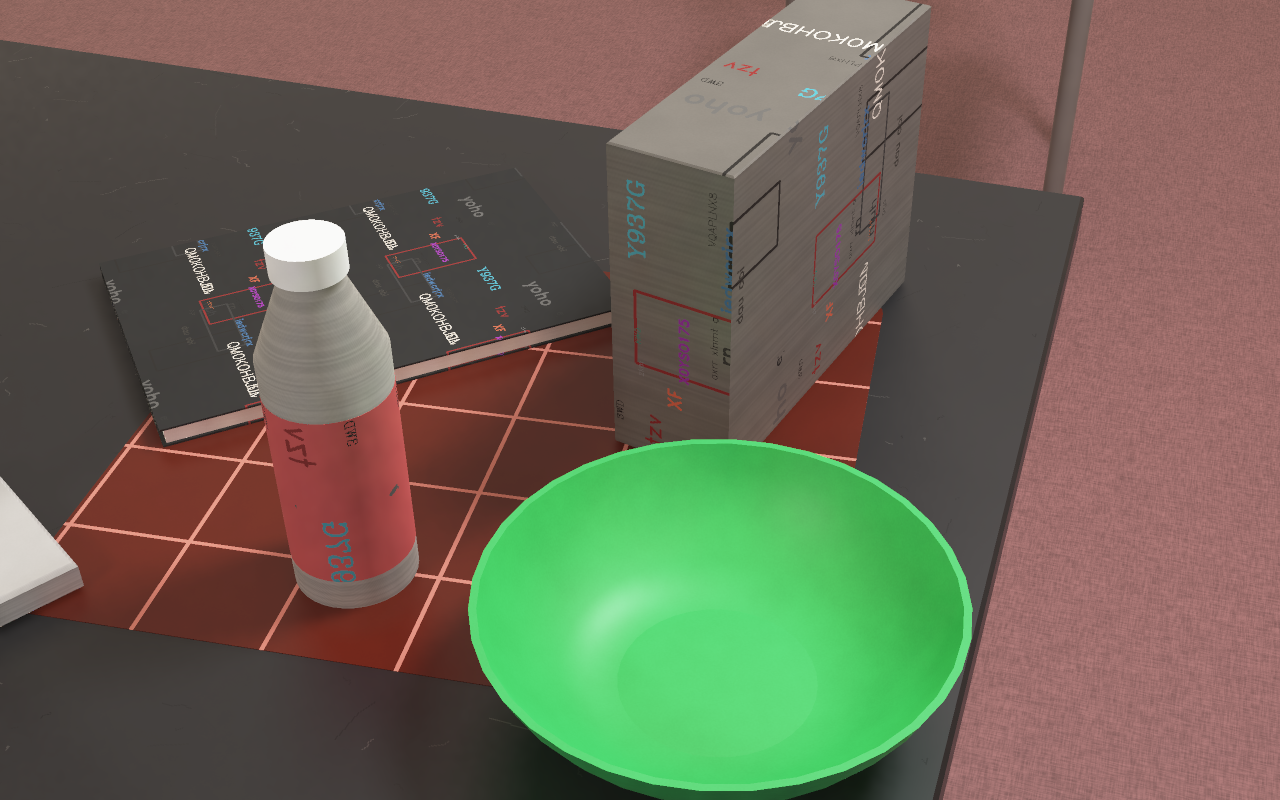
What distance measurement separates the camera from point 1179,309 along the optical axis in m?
2.236

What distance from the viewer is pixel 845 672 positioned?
2.041ft

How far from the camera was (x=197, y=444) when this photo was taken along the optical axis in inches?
29.66

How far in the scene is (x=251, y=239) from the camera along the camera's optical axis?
884mm

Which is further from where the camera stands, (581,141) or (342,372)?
(581,141)

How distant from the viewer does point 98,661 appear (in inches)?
25.25

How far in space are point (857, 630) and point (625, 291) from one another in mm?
178

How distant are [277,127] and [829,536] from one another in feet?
1.728

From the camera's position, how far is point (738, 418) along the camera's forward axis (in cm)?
71.2

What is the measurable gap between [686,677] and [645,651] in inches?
0.84

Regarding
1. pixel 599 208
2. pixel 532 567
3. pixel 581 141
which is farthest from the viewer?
pixel 581 141

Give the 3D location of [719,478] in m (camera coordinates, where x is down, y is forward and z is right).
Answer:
(0.033, 0.670, 0.033)

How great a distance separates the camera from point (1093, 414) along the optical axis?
2.045 m

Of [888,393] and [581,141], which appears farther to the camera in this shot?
[581,141]

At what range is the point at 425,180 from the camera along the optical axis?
0.957 meters

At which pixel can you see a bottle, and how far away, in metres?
(333, 423), 0.606 metres

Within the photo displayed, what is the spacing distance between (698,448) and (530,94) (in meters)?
2.228

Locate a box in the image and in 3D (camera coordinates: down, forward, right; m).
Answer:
(762,219), at (-0.075, 0.668, 0.051)

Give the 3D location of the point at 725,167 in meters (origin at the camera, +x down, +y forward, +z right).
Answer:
(-0.093, 0.637, 0.034)
